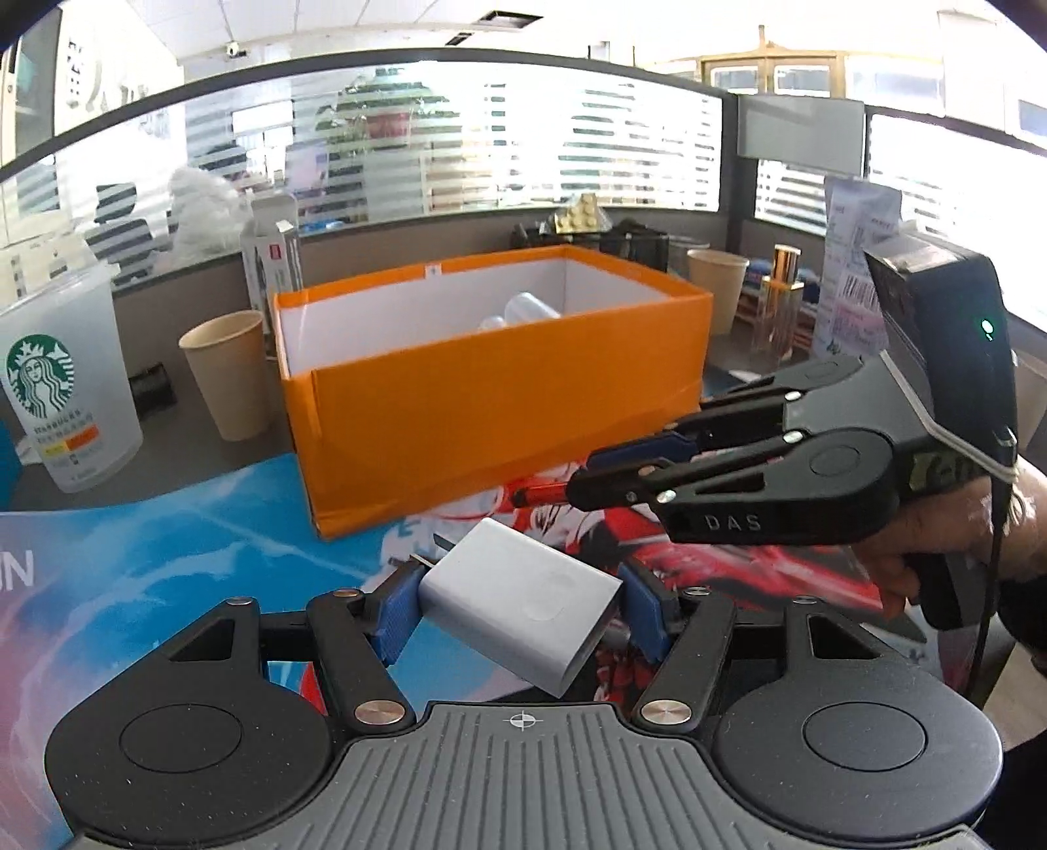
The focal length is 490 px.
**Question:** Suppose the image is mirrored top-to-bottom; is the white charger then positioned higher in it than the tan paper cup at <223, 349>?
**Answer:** yes

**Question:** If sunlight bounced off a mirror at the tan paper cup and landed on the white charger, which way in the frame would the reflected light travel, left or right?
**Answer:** right

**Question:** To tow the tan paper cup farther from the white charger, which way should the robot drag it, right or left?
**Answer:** left

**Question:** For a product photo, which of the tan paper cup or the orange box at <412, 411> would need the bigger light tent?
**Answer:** the orange box

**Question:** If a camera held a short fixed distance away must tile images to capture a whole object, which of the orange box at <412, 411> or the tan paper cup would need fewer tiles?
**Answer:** the tan paper cup

